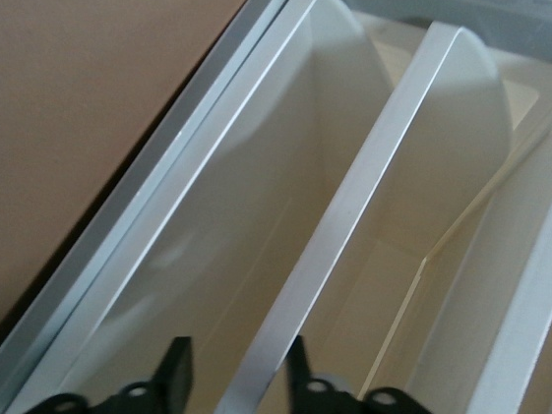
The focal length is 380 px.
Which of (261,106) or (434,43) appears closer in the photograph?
(434,43)

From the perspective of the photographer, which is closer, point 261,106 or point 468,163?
point 261,106

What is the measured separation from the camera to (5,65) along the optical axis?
0.323ft

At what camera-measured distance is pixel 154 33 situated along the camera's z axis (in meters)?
0.138

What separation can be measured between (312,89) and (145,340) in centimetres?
17.4

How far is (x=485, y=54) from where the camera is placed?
0.174 m

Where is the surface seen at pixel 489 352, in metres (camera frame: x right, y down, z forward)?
(0.072, 0.049, 0.129)

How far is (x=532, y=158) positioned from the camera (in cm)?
19.1

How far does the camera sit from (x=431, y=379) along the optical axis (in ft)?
0.580

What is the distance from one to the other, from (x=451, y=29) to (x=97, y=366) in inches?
8.40

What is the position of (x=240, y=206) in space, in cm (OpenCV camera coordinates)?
(-2.1, 0.0, 22.2)

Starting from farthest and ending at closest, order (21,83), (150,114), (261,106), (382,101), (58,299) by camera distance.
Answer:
(382,101), (261,106), (150,114), (58,299), (21,83)

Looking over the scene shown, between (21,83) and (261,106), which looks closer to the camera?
(21,83)

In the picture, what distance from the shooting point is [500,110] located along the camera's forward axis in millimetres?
195

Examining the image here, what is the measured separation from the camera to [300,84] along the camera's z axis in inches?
8.74

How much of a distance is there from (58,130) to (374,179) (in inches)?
4.39

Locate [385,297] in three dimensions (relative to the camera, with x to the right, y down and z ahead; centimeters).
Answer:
(11.5, 9.6, 40.4)

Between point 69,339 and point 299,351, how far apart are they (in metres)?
0.085

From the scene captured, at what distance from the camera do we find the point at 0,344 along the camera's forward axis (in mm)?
135

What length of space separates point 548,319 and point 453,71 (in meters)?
0.119

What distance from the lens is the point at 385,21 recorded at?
18.6 cm

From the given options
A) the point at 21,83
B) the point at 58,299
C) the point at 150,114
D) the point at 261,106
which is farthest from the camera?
the point at 261,106

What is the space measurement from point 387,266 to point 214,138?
1.018ft
